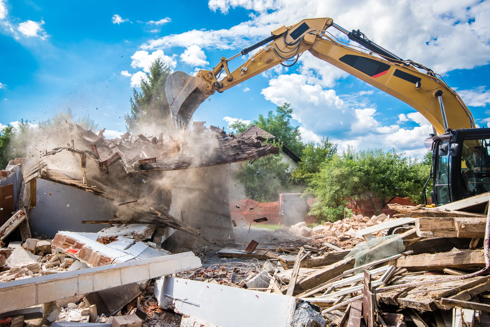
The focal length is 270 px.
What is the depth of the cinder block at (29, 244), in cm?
600.0
